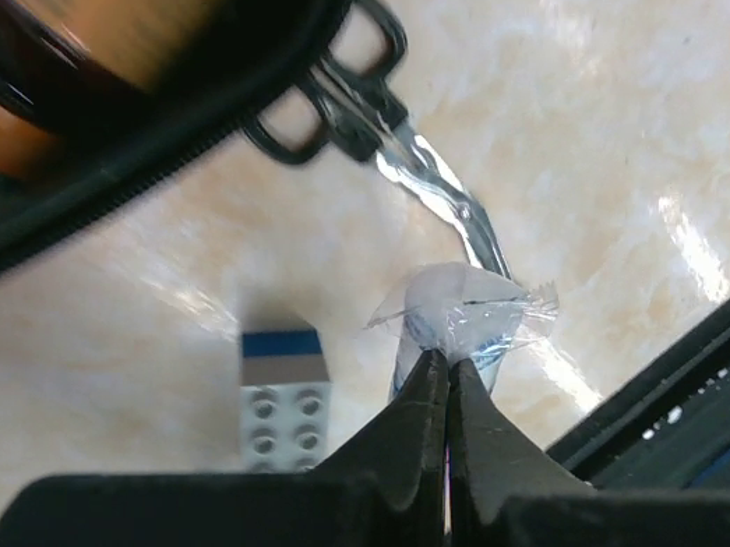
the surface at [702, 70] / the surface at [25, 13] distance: 23.7 cm
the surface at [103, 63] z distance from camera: 15.2 cm
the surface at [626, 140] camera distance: 24.6 cm
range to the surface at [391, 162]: 23.2 cm
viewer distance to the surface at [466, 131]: 23.2 cm
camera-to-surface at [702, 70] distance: 23.9 cm
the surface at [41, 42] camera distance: 14.7 cm
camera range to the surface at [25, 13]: 14.4 cm
